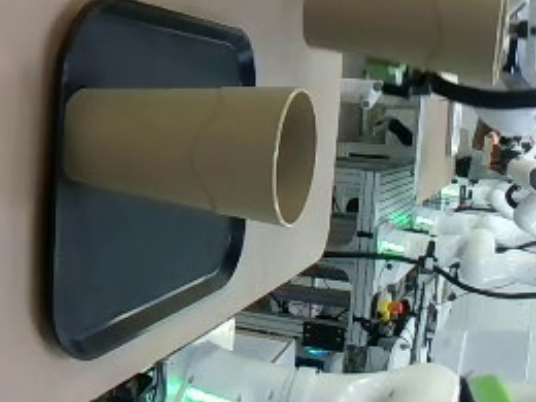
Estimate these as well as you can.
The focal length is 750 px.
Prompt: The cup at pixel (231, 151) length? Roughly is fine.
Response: approximately 0.17 m

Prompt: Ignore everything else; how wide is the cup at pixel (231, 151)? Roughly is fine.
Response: approximately 0.07 m

